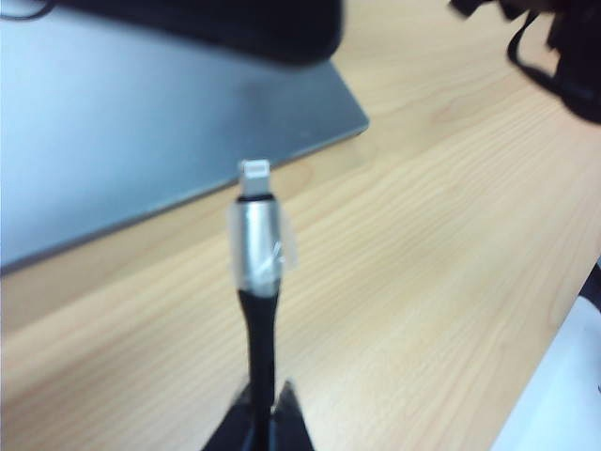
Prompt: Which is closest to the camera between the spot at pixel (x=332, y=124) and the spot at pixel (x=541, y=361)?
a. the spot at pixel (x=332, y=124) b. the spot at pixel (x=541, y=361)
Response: a

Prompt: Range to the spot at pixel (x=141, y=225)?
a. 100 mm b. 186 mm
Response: b

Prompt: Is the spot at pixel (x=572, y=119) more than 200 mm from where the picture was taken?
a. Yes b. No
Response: a

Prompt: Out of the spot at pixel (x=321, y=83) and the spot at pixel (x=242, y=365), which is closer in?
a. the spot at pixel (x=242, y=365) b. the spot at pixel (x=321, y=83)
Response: a

